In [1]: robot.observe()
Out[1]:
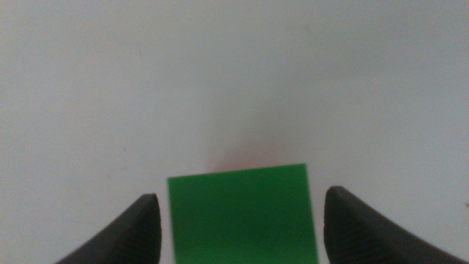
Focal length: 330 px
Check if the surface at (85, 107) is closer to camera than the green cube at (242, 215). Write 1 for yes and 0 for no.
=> 0
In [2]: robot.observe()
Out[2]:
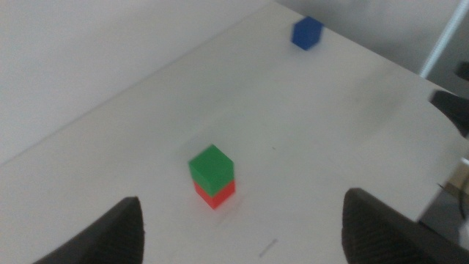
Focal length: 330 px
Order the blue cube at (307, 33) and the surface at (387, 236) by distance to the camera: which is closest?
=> the surface at (387, 236)
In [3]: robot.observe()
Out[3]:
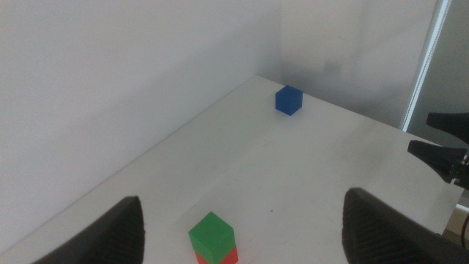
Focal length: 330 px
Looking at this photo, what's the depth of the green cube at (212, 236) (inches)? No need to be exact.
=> 20 in
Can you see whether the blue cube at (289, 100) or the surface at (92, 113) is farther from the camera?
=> the blue cube at (289, 100)
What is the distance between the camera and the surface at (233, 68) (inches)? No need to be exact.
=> 37 in
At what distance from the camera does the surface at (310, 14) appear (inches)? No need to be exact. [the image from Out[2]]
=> 43 in
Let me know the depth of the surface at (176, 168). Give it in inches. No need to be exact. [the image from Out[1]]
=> 8 in
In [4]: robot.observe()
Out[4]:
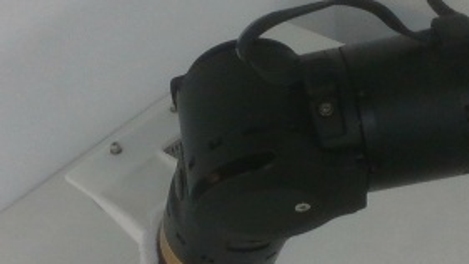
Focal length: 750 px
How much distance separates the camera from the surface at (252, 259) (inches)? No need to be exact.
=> 13 in
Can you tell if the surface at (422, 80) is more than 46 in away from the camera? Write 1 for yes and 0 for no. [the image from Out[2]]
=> 0
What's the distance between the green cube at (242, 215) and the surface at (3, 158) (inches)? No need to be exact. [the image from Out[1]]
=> 7 in
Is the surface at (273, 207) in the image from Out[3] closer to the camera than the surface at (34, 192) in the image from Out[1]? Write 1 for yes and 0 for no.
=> 0
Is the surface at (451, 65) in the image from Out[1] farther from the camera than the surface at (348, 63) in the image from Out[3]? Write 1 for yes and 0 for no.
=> 0
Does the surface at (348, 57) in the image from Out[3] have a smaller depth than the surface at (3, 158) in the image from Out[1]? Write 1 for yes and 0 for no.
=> 0
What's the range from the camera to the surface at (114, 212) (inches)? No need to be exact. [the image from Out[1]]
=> 8 in
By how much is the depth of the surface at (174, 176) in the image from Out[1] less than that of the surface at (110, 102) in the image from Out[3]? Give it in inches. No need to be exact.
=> 19 in
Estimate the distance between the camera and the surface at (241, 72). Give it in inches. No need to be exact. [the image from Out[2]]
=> 30 in
